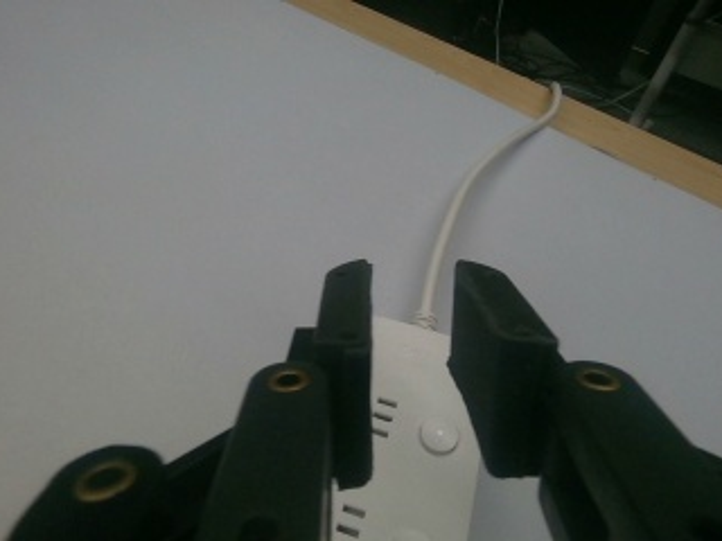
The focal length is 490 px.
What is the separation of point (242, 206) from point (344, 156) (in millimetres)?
84

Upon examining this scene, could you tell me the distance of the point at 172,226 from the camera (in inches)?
11.25

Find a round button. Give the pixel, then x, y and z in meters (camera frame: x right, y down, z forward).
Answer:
(434, 433), at (0.027, 0.061, 0.183)

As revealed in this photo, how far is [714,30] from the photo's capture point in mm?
1291

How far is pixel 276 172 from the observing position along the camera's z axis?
0.326 metres

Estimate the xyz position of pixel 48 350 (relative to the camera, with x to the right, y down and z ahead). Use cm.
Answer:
(-14.6, 3.7, 22.7)

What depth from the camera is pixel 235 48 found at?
433 millimetres

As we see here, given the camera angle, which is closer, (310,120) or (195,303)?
(195,303)

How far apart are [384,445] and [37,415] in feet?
0.489

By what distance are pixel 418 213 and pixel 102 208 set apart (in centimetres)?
19.2

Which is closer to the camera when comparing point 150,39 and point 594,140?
point 594,140

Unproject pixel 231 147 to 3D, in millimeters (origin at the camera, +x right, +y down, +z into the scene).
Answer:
(-90, -85, 340)

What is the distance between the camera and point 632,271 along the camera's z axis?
0.970ft

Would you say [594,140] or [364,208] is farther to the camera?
[594,140]

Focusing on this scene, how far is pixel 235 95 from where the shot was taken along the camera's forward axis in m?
0.383

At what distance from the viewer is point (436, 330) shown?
0.759 ft

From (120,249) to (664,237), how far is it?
1.094 feet

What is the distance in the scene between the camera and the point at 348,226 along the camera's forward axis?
0.979 ft
